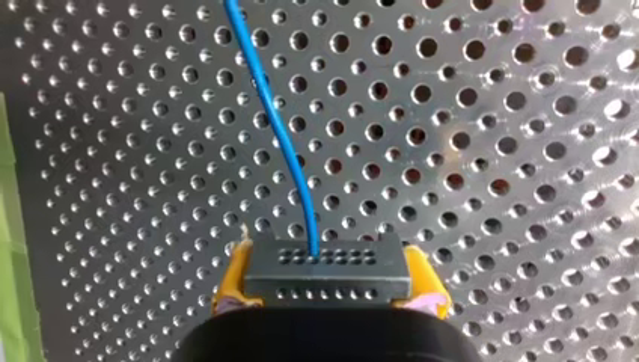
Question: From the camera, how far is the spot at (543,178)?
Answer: 207 millimeters

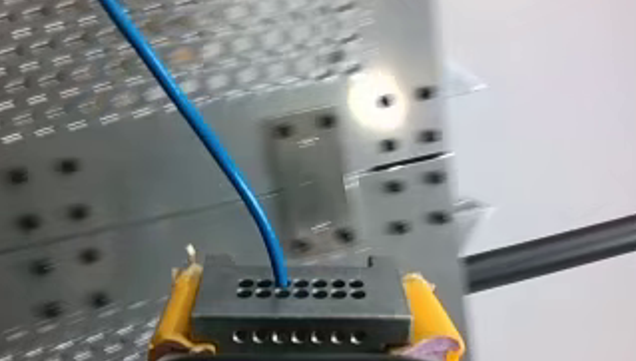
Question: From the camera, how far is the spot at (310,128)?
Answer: 405 millimeters

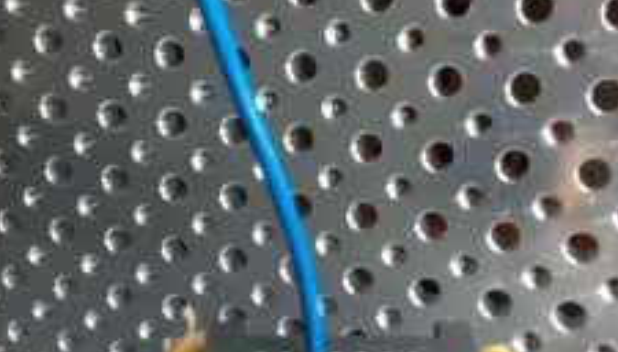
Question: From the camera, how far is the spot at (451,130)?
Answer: 222 millimeters

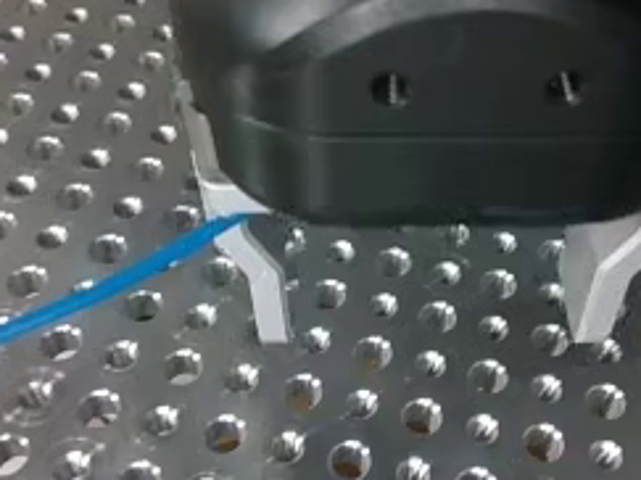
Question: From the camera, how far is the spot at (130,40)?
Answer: 257 millimeters

